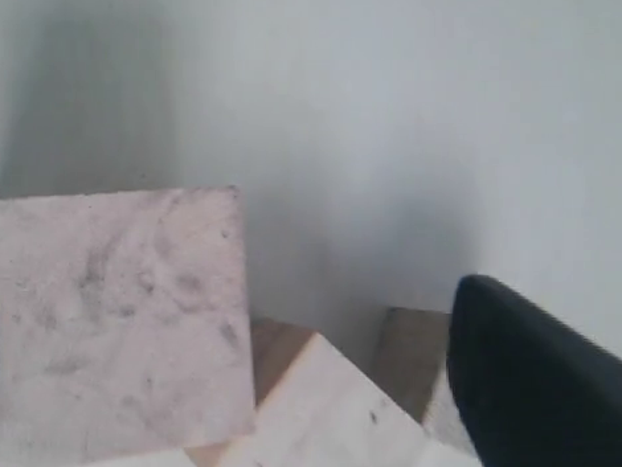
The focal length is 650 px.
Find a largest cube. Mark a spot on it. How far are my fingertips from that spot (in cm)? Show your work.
Where the fingertips would meet: pixel (218, 314), depth ~ 12.0 cm
Largest cube: pixel (115, 318), depth ~ 18.9 cm
Forward = object depth - fingertip depth = 18.9 - 12.0 = 6.9 cm
Right of the fingertips ~ -3.0 cm
Down from the fingertips ~ 1.9 cm
Straight-line distance = sqrt(forward**2 + right**2 + down**2) = sqrt(6.9**2 + (-3.0)**2 + 1.9**2) = 7.8 cm
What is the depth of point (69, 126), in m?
0.279
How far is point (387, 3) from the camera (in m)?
0.325
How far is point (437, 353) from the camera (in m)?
0.261
